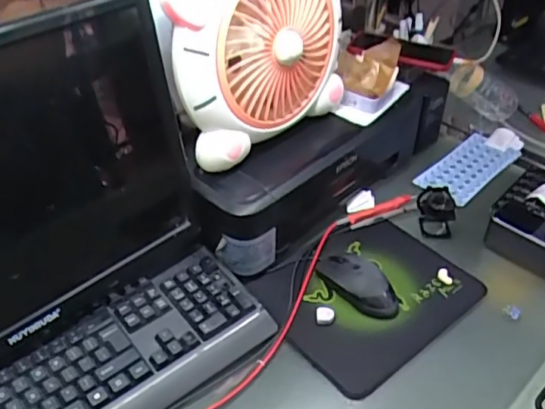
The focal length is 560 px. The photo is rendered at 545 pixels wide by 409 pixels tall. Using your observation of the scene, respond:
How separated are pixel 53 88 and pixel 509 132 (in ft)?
2.701

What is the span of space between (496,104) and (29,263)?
3.449 feet

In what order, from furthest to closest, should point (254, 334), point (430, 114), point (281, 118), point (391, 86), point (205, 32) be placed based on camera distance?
point (430, 114), point (391, 86), point (281, 118), point (254, 334), point (205, 32)

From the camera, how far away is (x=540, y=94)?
3.526ft

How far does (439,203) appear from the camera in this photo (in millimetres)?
808

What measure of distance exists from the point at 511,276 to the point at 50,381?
0.612 meters

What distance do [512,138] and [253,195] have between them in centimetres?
56.4

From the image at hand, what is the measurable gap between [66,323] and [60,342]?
1.07 inches

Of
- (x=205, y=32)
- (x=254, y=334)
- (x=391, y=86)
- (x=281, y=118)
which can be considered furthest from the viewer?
(x=391, y=86)

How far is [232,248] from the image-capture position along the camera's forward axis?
690mm

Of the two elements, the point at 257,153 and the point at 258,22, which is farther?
the point at 257,153

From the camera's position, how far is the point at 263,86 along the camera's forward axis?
2.222 feet

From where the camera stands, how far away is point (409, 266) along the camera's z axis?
74.3cm

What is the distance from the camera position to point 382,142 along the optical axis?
33.17 inches

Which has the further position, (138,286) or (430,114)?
(430,114)

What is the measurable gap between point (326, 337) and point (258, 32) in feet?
1.156

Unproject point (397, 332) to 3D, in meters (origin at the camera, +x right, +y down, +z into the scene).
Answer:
(0.149, 0.152, 0.670)

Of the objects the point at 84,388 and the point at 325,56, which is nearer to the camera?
the point at 84,388

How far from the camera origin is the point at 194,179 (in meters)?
0.673

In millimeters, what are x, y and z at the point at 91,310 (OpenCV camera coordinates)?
(-202, 119, 633)

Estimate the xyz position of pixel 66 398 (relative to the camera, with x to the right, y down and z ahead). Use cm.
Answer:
(-20.4, 19.3, 56.1)

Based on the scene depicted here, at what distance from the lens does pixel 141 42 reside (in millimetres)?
559

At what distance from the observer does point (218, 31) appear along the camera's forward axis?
57.1 cm
